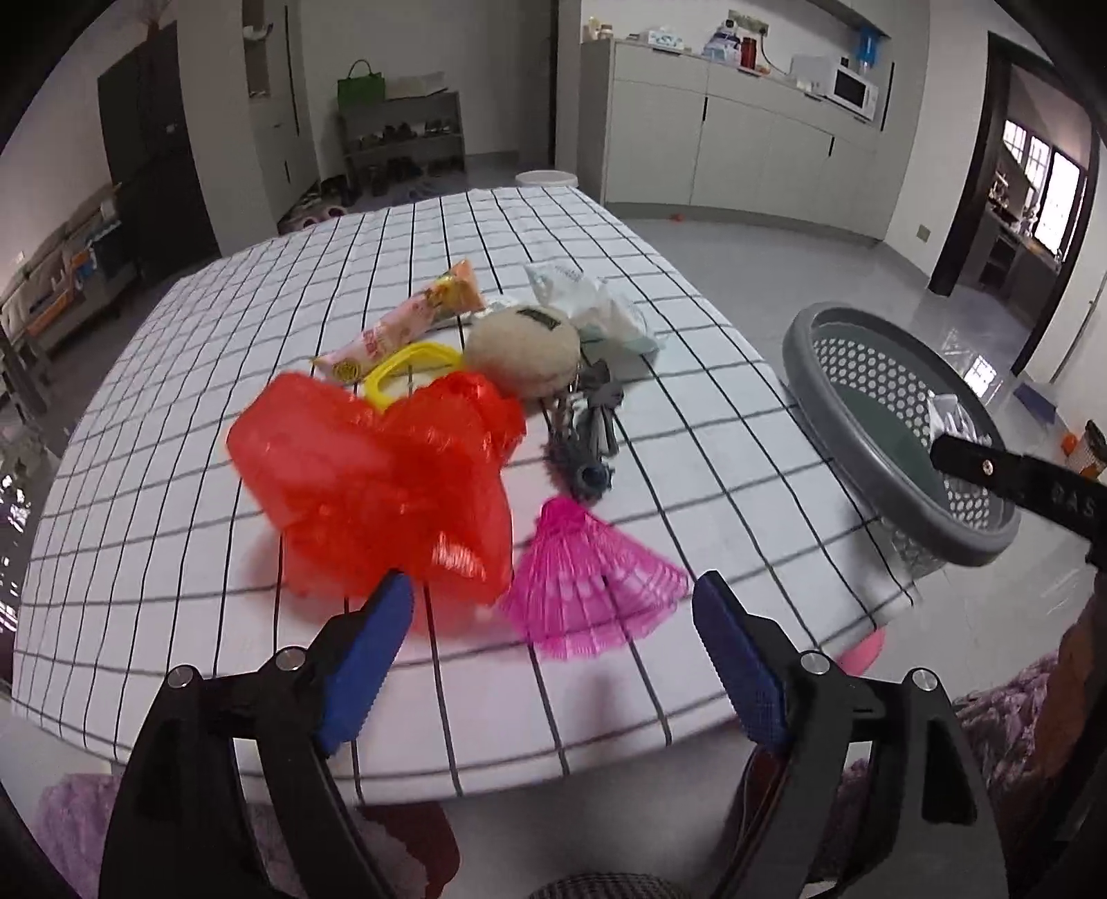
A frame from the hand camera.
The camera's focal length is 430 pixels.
Comparing the beige fuzzy ball and the colourful snack packet, the more distant object is the colourful snack packet.
In reality, the beige fuzzy ball is 6.5 cm wide.
The actual distance between the red plastic bag near (367, 491) and the beige fuzzy ball near (524, 348) is close to 12.5 cm.
